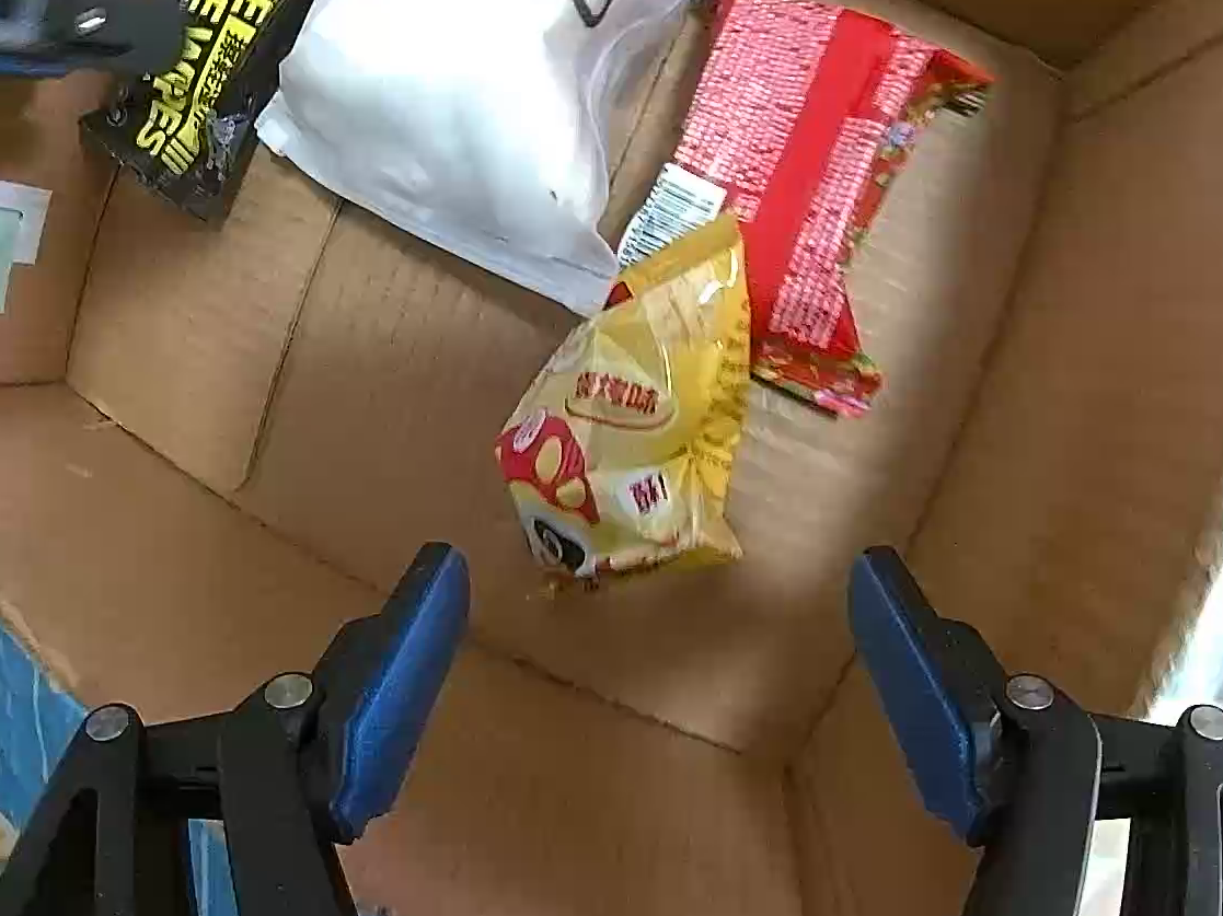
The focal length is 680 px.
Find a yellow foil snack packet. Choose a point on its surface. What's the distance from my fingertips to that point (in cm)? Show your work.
Where the fingertips would meet: pixel (660, 565), depth ≈ 12.9 cm
Yellow foil snack packet: pixel (615, 454), depth ≈ 14.4 cm
Ahead = object depth − fingertip depth = 14.4 − 12.9 = 1.5 cm
Right of the fingertips ≈ -0.9 cm
Down from the fingertips ≈ -2.0 cm
Total distance = √(ahead² + right² + down²) = √(1.5² + (-0.9)² + (-2.0)²) = 2.7 cm
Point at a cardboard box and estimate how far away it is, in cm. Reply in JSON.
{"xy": [196, 444], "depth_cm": 21.6}
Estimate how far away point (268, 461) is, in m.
0.21
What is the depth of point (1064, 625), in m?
0.11
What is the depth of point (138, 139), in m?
0.19
